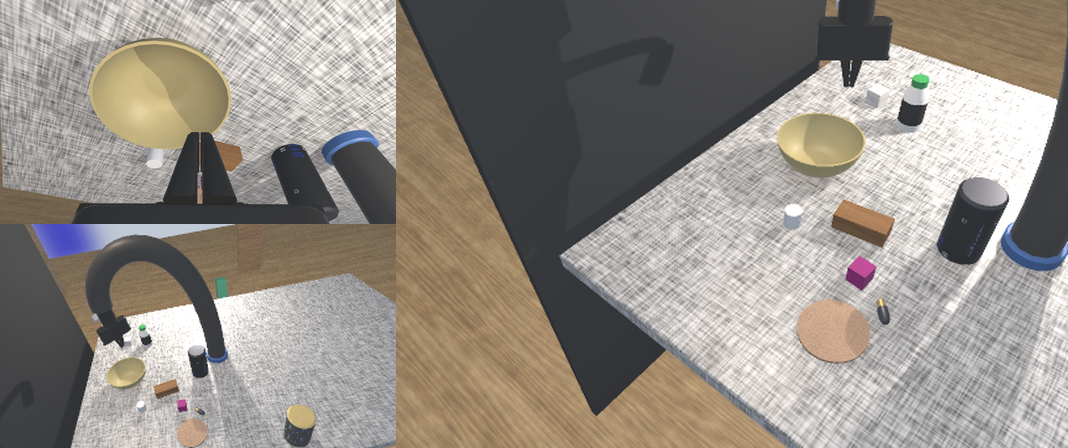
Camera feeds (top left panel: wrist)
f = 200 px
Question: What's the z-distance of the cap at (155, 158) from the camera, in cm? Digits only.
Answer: 33.7

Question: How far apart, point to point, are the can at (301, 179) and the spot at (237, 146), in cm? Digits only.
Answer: 11.6

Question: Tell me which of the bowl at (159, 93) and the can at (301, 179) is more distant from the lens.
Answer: can

